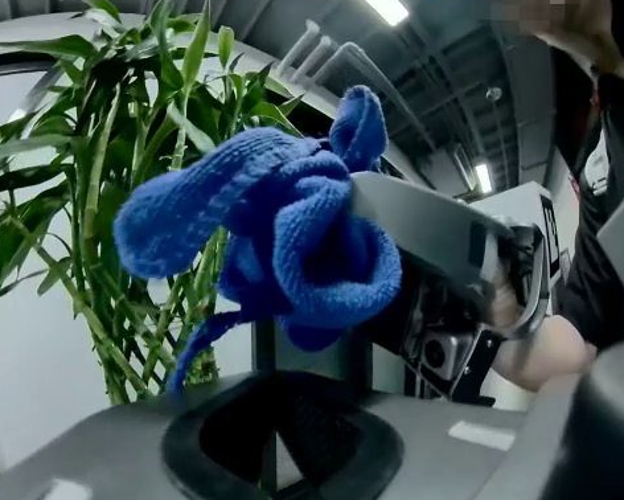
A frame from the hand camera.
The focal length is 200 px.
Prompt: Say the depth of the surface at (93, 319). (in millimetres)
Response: Around 149 millimetres

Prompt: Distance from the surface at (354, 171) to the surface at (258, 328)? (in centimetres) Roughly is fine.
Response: Around 72 centimetres

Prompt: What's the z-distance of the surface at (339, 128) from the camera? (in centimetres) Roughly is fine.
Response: Around 11 centimetres

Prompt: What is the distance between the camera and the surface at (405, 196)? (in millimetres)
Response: Around 98 millimetres

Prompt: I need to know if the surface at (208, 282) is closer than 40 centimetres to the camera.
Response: Yes

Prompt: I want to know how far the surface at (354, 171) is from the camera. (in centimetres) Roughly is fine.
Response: Around 11 centimetres

